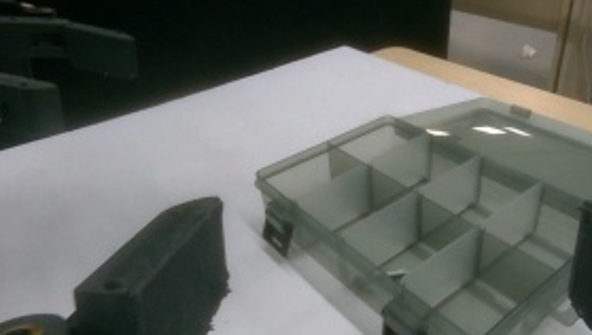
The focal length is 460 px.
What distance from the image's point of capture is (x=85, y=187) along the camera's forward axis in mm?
426

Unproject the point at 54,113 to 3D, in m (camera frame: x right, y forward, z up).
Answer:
(-0.105, 0.219, 0.023)

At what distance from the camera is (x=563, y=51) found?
60.41 inches

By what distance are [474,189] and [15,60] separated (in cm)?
29.5

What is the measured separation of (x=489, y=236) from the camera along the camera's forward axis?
0.787 feet

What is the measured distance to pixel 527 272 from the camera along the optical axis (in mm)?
226

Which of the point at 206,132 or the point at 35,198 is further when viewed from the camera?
the point at 206,132

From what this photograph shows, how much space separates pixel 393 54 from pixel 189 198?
427mm

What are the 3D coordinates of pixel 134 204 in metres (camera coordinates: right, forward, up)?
(-0.130, 0.394, -0.031)

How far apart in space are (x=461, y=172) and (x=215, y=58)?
0.69 meters

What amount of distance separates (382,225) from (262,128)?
238mm

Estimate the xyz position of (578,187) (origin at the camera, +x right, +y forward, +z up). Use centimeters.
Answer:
(21.4, 32.5, -1.5)

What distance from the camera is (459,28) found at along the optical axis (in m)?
2.75

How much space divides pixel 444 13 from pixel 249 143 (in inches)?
38.41

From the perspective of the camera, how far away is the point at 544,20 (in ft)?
5.36

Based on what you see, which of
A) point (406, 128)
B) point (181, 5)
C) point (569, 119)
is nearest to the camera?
point (406, 128)

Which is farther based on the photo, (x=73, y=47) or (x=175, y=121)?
(x=175, y=121)

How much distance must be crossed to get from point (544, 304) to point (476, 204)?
128 mm

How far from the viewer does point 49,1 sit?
0.73 metres

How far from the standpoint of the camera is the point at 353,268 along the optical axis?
0.827ft

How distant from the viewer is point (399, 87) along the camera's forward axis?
0.53 m

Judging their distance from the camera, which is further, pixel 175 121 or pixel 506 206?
pixel 175 121

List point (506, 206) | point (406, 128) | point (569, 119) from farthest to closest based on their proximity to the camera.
point (569, 119), point (406, 128), point (506, 206)
